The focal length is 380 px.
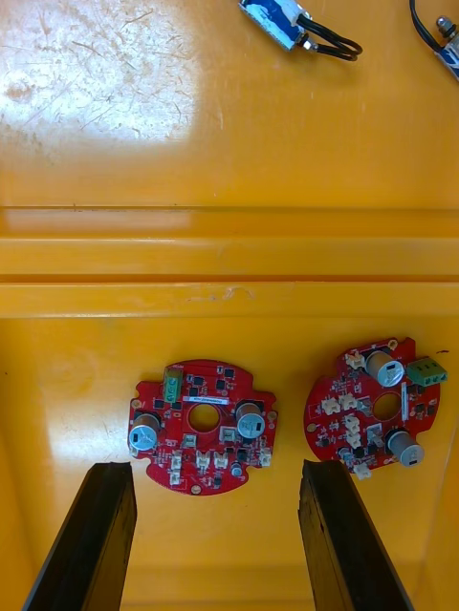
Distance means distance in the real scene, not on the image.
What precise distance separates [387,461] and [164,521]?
16.2cm

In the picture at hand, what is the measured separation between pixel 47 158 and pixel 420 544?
1.203 feet

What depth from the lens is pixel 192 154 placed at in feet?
0.63

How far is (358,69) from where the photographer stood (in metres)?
0.18

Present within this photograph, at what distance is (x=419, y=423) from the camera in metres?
0.24

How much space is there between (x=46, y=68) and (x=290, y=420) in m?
0.24

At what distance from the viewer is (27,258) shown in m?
0.14

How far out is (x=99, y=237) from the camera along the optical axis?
14.3 cm

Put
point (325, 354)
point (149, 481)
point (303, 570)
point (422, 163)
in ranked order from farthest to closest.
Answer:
point (303, 570) > point (149, 481) > point (325, 354) > point (422, 163)

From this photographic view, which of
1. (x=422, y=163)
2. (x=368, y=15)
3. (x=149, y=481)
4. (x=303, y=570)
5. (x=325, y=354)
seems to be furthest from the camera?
(x=303, y=570)

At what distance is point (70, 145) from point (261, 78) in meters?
0.10

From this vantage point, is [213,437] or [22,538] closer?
[213,437]

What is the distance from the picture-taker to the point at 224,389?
0.758 ft

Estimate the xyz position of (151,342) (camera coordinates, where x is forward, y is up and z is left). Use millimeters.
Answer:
(225, -28, 41)

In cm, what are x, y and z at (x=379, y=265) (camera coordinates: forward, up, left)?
(14.6, 1.2, -6.2)

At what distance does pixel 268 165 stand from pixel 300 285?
0.08m

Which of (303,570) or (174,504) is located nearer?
(174,504)

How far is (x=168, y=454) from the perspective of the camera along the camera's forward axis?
23.6 centimetres

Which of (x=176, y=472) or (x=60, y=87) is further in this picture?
(x=176, y=472)

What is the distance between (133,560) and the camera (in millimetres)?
282

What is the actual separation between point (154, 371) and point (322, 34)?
192mm

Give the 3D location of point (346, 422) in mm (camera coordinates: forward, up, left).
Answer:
(227, -77, -77)

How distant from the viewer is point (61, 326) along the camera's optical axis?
22.2 cm
